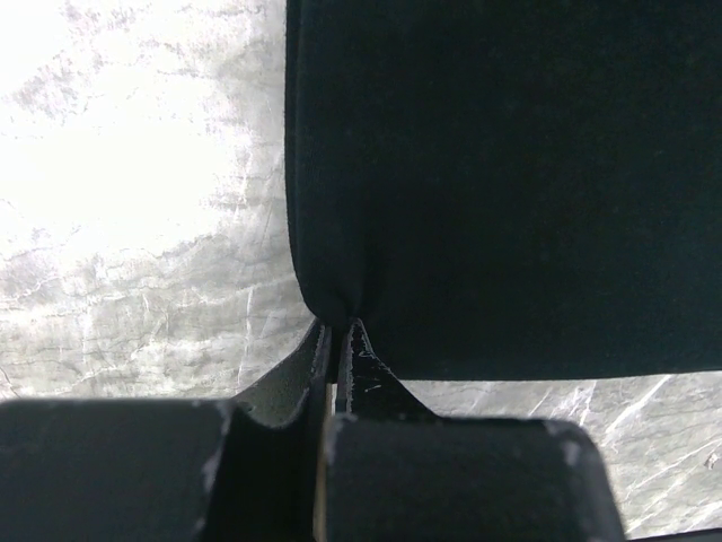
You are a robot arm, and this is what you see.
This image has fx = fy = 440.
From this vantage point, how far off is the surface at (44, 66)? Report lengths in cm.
Approx. 10.2 centimetres
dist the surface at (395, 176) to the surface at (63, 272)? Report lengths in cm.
Approx. 10.1 centimetres
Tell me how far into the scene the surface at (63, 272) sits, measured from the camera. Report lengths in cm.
Approx. 12.8 centimetres
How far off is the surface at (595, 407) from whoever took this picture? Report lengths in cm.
Approx. 20.0 centimetres
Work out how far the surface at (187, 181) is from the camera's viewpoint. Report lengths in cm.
Approx. 12.1 centimetres
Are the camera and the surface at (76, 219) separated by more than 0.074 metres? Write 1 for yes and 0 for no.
1
